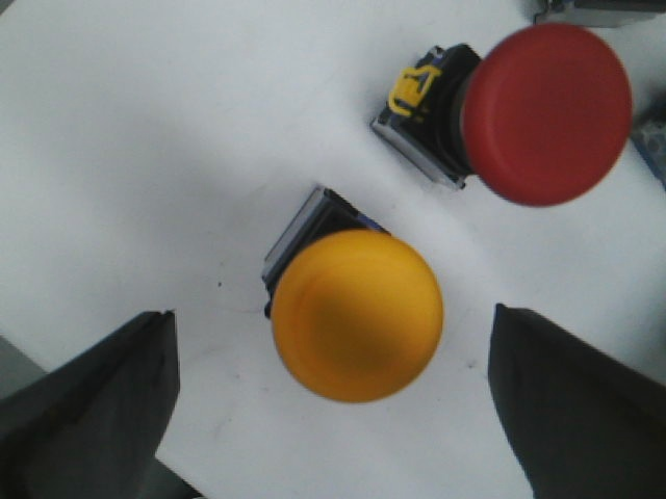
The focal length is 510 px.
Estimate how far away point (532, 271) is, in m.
0.198
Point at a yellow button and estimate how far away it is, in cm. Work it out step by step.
Position in the image: (357, 314)
Endpoints: (280, 354), (434, 277)
Apparent span = sqrt((434 - 280)^2 + (354 - 277)^2) = 172 px
Real span: about 3.8 cm
Depth = focal length * real span / apparent span = 510 * 3.8 / 172 = 11.3 cm
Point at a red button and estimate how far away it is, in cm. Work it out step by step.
Position in the image: (546, 113)
Endpoints: (546, 24), (546, 205)
Apparent span = 205 - 24 = 181 px
Real span: about 3.8 cm
Depth = focal length * real span / apparent span = 510 * 3.8 / 181 = 10.7 cm
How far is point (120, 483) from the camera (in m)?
0.081
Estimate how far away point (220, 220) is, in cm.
17.8
